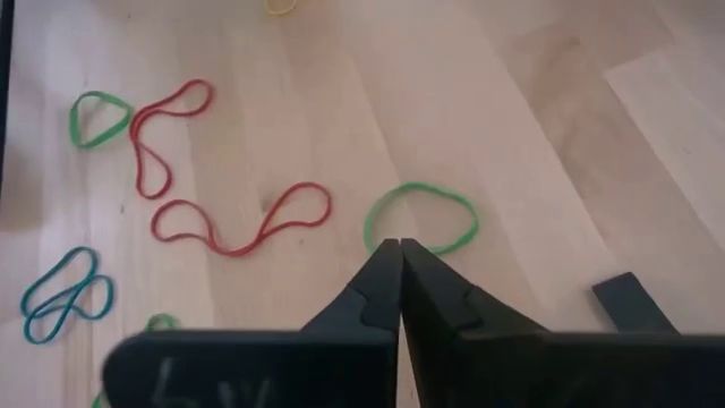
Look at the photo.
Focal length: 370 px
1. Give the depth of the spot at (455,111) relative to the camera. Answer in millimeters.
242 mm
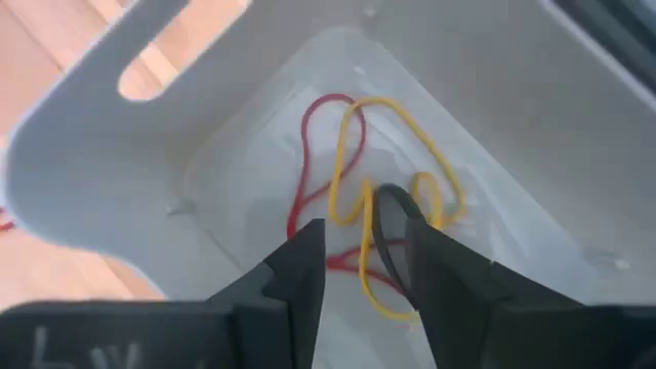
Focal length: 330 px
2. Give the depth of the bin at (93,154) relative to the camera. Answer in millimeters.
111 mm
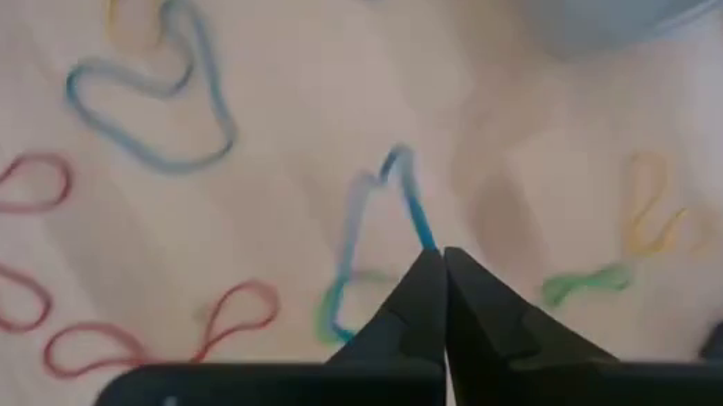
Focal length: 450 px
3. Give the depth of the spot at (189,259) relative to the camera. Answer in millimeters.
283 mm
